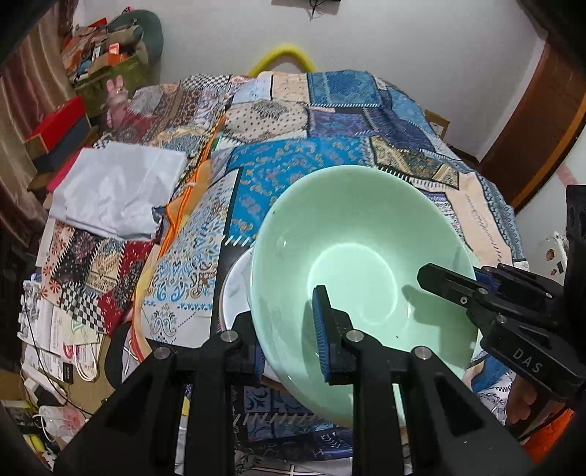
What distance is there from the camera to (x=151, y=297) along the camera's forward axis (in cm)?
24.1

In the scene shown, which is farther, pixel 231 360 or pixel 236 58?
pixel 236 58

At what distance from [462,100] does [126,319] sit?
2.43m

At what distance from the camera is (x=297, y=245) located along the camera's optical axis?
12.9 cm

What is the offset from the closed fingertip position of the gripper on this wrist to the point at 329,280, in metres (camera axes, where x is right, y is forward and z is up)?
(0.023, 0.007, 0.008)

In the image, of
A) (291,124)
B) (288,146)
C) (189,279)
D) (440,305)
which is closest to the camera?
(440,305)

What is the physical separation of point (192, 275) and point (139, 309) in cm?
10.4

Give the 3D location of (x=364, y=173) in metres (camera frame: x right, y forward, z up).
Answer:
(0.044, 0.132, 0.040)

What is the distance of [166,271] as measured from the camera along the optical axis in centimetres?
26.1

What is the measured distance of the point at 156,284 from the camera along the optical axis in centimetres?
25.2

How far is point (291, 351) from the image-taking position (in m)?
0.10

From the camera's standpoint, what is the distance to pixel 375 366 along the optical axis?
61mm

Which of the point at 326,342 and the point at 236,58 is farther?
the point at 236,58

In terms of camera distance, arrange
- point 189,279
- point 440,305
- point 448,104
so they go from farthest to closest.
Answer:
point 448,104 → point 189,279 → point 440,305

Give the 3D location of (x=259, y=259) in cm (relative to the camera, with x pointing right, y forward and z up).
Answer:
(-1.4, 9.3, -0.9)

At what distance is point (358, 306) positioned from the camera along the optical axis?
13.6 centimetres

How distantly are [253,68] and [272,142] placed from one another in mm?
1314

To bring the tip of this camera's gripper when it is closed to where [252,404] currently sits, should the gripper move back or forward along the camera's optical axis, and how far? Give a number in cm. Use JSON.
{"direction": "forward", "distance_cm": 4.6}

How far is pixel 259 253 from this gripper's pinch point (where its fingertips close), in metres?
0.05

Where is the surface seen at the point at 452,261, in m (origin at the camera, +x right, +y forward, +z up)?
(0.113, 0.131, -0.018)

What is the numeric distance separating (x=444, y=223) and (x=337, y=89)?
2.484 feet

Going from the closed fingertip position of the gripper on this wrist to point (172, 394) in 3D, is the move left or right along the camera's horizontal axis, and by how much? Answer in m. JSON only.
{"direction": "left", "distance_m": 0.040}

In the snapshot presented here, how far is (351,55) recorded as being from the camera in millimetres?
1128

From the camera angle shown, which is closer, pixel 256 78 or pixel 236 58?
pixel 256 78

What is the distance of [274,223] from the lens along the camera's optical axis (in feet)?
0.34

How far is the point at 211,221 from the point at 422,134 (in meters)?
0.68

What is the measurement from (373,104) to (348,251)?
724 millimetres
